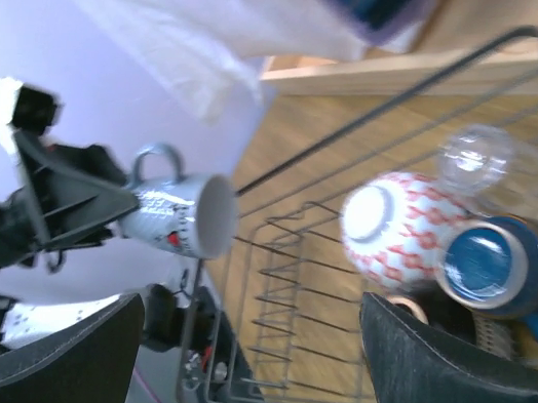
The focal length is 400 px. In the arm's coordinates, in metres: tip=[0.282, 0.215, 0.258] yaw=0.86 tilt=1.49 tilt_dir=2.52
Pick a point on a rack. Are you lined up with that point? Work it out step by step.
Rack: at (285, 338)
Where the gripper would land if lowered vertically: (531, 394)
Error right in the image ≈ -0.256 m
Error up in the image ≈ 0.118 m
Image right, in the arm's axes = (cos(yaw), sin(yaw)) = (cos(0.86), sin(0.86)) = (0.652, 0.758)
Image up, in the arm's axes = (-sin(yaw), cos(yaw)) = (-0.758, 0.652)
Move = error right × image right + error up × image up = -0.256 × (0.652, 0.758) + 0.118 × (-0.758, 0.652) = (-0.256, -0.117) m
Goal = tip + move = (0.282, 0.215) + (-0.256, -0.117) = (0.026, 0.098) m
Distance to move = √((-0.256)² + (-0.117)²) = 0.281 m
Lined up (within 0.02 m)? 0.281 ≥ 0.02, so no
